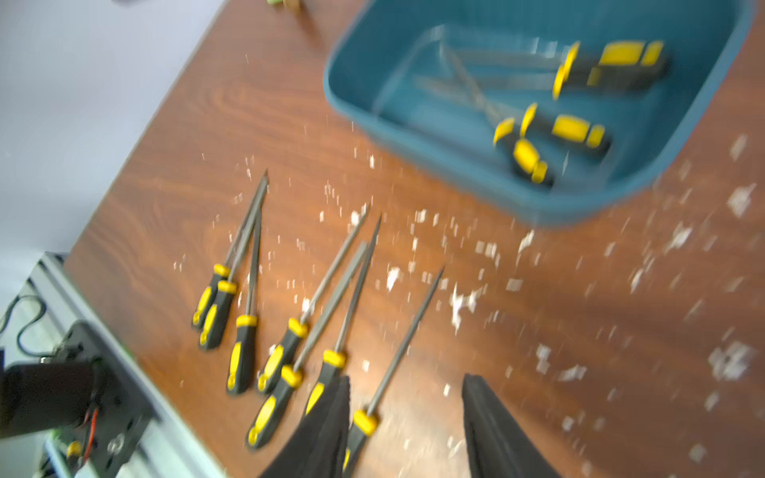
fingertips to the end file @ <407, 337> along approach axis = 9.3 cm
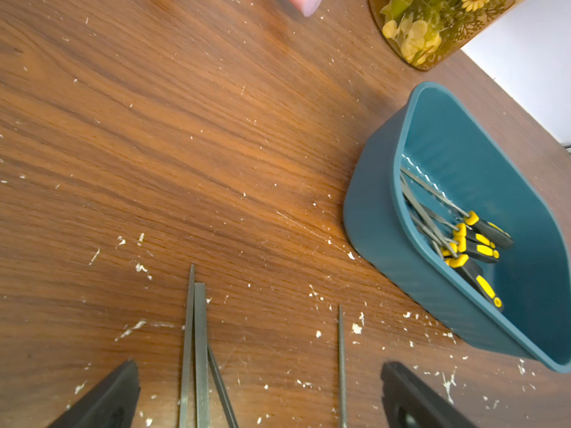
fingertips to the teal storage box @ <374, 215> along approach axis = 10.2 cm
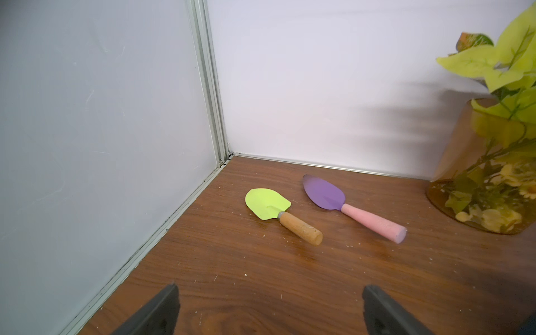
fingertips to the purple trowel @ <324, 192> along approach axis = 28.1 cm
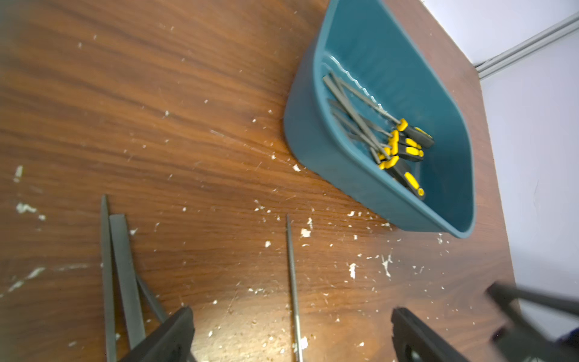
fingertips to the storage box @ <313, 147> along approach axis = 9.8 cm
